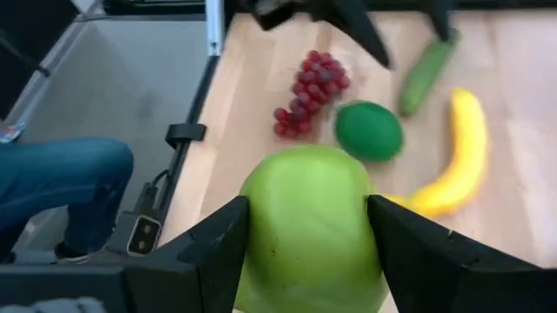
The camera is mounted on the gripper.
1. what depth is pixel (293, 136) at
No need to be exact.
Around 38 centimetres.
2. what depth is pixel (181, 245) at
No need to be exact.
Around 7 centimetres.
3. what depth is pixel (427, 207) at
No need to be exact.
Around 30 centimetres.
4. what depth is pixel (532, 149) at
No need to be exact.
Around 34 centimetres.
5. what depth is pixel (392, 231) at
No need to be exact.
Around 8 centimetres.
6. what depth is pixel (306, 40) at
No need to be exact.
Around 47 centimetres.
